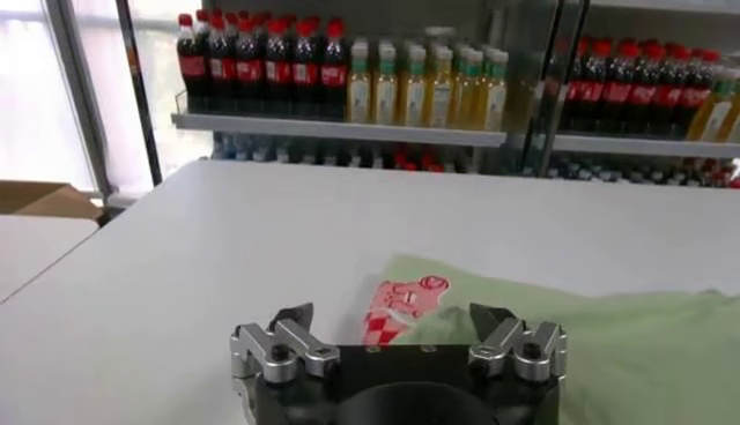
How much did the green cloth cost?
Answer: The photo doesn't show a price for the green cloth, so I can't tell.
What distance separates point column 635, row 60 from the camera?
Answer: 0.985 m
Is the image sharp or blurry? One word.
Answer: Blurry
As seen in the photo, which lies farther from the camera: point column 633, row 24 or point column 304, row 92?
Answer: point column 633, row 24
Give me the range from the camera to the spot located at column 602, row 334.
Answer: 0.263 m
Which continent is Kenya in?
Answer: Kenya is in Africa.
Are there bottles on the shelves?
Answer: Yes, there are rows of bottles on the shelves.
